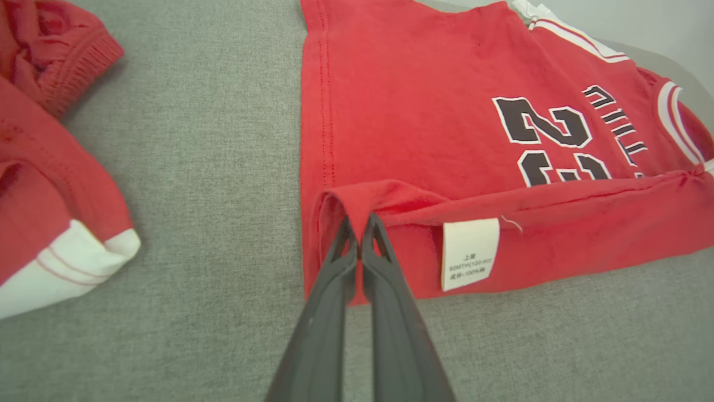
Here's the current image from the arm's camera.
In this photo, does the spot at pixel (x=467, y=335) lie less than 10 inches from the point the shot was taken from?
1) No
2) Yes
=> 2
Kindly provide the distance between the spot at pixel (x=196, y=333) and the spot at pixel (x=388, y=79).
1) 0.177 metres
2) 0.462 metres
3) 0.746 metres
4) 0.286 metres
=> 1
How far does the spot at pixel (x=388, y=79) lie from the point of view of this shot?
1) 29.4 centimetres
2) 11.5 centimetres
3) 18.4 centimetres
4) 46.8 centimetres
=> 3
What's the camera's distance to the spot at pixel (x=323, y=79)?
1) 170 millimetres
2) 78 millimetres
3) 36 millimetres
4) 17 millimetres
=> 1
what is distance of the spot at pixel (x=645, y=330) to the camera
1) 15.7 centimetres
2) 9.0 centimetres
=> 1
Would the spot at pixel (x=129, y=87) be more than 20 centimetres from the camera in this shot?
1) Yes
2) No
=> 2
